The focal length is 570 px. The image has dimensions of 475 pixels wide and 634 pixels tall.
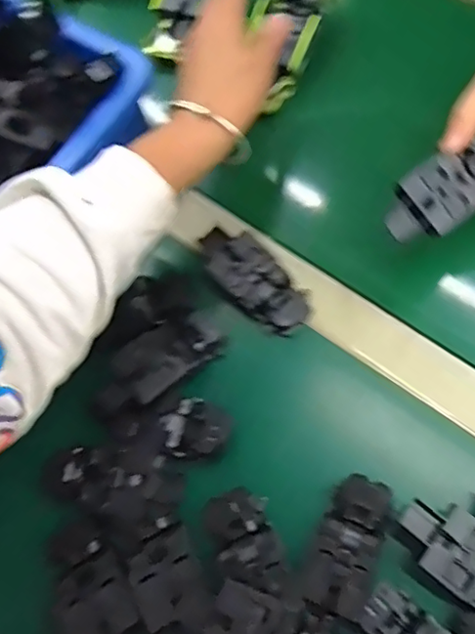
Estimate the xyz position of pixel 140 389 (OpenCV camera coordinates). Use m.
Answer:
(-0.065, 0.051, 0.403)

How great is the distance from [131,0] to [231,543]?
20.02 inches

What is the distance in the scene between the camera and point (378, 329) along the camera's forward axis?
1.355ft

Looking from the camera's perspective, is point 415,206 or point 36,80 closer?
point 415,206

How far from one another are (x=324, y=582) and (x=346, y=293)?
0.201 metres

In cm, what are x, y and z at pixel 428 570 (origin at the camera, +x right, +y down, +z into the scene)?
(11.7, 15.3, 33.1)

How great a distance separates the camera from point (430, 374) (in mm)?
396

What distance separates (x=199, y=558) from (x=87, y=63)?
34.0 cm

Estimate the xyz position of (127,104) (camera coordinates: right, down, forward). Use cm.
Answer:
(-7.8, -15.6, 42.6)

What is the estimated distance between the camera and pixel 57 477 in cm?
40.0

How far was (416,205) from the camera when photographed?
36.4 cm

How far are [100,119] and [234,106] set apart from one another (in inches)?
3.94

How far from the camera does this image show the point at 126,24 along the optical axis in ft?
1.866

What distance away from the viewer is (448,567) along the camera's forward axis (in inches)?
13.11

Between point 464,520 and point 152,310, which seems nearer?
point 464,520

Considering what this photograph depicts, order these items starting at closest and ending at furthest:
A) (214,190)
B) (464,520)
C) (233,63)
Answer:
(464,520) < (233,63) < (214,190)

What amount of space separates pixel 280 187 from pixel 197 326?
0.733ft

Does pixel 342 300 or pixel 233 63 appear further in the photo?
pixel 342 300

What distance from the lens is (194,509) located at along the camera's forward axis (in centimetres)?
38.0

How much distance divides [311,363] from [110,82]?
0.252 meters

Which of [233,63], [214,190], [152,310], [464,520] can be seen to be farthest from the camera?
[214,190]

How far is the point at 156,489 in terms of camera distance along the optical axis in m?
0.384

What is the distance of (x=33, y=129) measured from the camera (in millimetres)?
418
